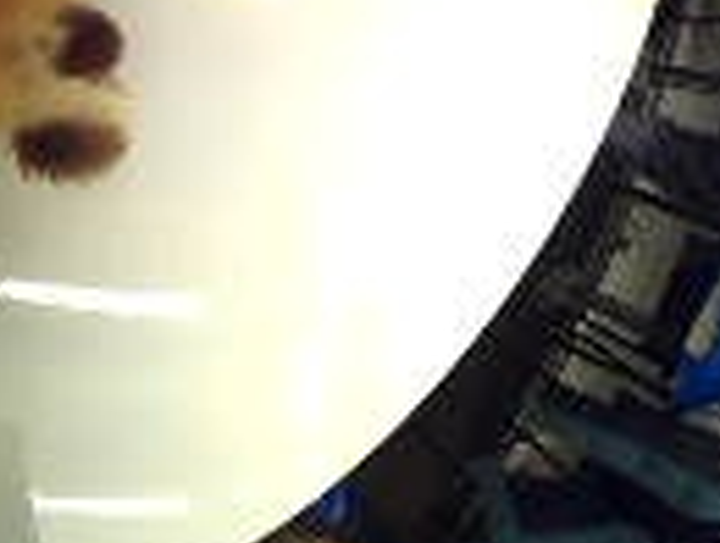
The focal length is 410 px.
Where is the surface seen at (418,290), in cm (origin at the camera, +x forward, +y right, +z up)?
(18.3, 2.4, -0.9)

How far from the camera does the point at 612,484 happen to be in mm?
1068

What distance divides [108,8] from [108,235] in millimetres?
59

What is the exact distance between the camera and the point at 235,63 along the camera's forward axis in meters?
0.104

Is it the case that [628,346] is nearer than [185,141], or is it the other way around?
[185,141]

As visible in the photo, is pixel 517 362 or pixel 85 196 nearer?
pixel 85 196

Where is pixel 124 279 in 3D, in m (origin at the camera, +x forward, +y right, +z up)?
(0.120, -0.069, -0.006)

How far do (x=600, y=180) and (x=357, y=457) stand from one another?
5.931ft

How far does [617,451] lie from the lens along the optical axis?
93.1cm

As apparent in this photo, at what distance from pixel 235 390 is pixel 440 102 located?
13.1 cm

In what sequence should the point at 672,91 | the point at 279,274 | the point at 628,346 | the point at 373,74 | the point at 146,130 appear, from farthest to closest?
the point at 672,91 > the point at 628,346 > the point at 279,274 > the point at 373,74 > the point at 146,130

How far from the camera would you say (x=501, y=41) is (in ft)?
0.461

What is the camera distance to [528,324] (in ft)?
5.700

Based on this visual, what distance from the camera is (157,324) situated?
132mm

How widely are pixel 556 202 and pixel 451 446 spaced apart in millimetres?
1863

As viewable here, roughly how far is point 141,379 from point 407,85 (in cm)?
13.4

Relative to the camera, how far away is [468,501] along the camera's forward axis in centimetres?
211.8

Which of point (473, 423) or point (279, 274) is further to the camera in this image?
point (473, 423)

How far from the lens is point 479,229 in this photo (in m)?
0.186

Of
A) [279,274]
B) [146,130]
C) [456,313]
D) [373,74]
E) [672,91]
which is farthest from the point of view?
[672,91]

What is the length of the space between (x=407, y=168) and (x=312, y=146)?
3.9 centimetres

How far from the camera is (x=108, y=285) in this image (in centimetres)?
11.8

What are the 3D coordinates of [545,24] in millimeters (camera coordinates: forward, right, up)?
(147, 80, 105)
